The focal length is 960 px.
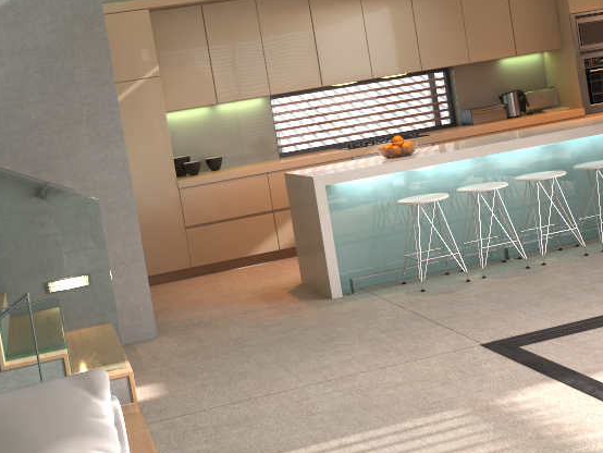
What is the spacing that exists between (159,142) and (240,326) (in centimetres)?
258

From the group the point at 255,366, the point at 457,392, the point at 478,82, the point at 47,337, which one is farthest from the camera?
the point at 478,82

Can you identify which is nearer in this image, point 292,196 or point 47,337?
point 47,337

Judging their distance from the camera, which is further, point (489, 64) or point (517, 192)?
point (489, 64)

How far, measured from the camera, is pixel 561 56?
9962mm

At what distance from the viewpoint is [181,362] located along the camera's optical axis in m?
5.96

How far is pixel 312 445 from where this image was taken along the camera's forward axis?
425 centimetres

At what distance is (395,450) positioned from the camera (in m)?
4.06

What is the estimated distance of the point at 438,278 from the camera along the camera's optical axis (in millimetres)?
7194

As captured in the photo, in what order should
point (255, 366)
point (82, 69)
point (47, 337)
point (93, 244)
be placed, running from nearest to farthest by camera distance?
point (47, 337) < point (93, 244) < point (255, 366) < point (82, 69)

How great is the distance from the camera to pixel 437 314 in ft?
20.2

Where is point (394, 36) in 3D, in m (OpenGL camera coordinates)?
(0.92, 1.87, -9.39)

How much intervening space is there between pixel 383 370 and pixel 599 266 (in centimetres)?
234

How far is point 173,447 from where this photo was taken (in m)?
4.49

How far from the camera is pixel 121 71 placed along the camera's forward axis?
847cm

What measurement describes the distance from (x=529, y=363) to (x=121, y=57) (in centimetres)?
500

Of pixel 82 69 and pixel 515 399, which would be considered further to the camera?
pixel 82 69

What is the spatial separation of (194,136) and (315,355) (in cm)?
417

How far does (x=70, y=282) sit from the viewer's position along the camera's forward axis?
5210mm

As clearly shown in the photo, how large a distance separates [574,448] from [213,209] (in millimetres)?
5425

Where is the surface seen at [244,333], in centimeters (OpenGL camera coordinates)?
(-38, -70, -642)

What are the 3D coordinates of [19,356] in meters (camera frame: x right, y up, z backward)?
(-0.91, -0.42, -3.10)

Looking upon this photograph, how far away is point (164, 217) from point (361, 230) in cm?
224
